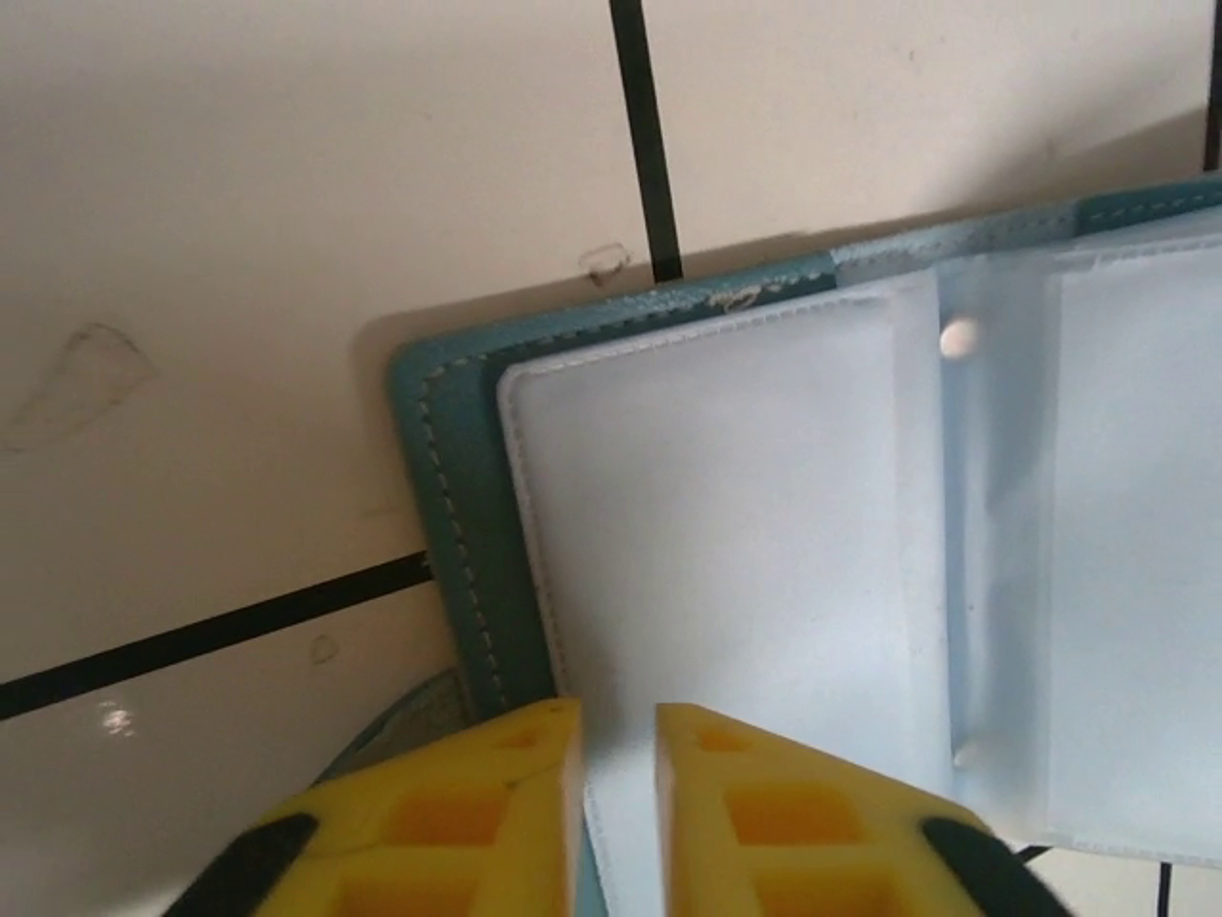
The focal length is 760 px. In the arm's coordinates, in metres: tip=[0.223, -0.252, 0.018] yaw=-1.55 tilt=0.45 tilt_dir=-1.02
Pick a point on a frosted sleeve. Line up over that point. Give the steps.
Frosted sleeve: pixel (726, 535)
Where the gripper would land: (602, 716)
Gap right in the picture ≈ 0.016 m
Gap up in the picture ≈ 0.024 m
Picture right, in the arm's axes = (cos(yaw), sin(yaw)) = (cos(-1.55), sin(-1.55)) = (0.021, -1.000)
Picture up, in the arm's axes = (-sin(yaw), cos(yaw)) = (1.000, 0.021)
Move = gap right * picture right + gap up * picture up = 0.016 * (0.021, -1.000) + 0.024 * (1.000, 0.021) = (0.024, -0.015) m
Target = tip + move = (0.223, -0.252) + (0.024, -0.015) = (0.247, -0.267) m
Distance to move = sqrt(0.024^2 + (-0.015)^2) = 0.028 m
Lined up already (within 0.02 m)? 0.028 >= 0.02, so no
